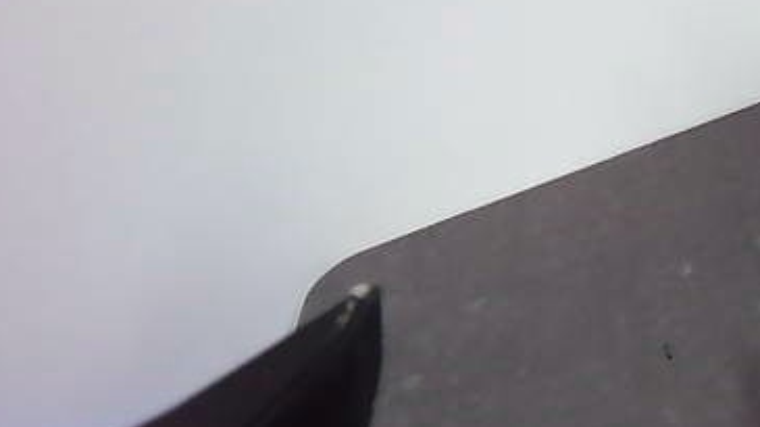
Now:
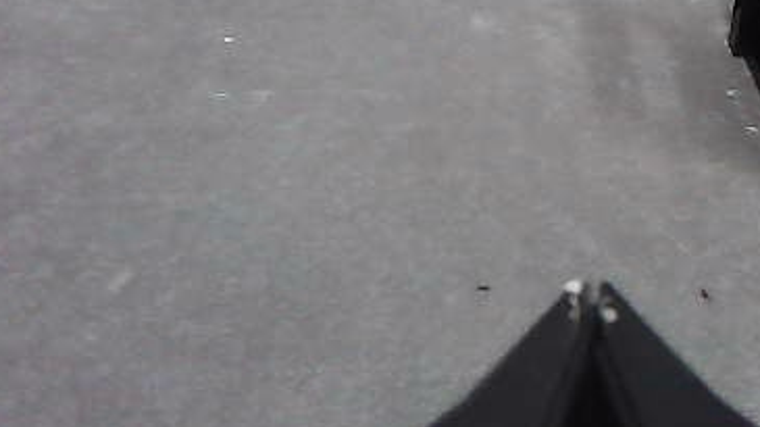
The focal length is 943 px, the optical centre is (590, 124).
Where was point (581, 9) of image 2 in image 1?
[737, 369]
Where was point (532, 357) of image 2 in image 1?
on the gripper
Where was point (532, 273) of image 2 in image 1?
out of view
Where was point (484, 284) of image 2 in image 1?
out of view
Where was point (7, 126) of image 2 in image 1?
out of view
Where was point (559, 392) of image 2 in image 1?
on the gripper
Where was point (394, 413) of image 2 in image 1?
out of view
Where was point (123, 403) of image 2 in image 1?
out of view
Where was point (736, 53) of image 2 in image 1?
out of view
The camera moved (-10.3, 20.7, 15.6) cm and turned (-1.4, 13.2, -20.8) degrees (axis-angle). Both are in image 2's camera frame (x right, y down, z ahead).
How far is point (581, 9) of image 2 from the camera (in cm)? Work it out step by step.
Match in image 1: (737, 369)
Lens distortion: small
Corrected for the turn = (737, 369) rotated by (1.4, -13.2, 20.8) degrees = (431, 342)
Parallax in y = 342 − 9 = 333 px
Pixels from centre = 342 − 124 = 218 px
Depth = (focal length × move down − pixels from centre × move ahead) / parallax = (943 × 20.7 − 218 × 15.6) / 333 = (19520.1 − 3400.8) / 333 = 16119.3 / 333 = 48.4 cm
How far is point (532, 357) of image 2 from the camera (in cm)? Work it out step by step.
Match in image 1: it moves with the camera, so can't triangulate
Depth by eye ≈ 10.5 cm
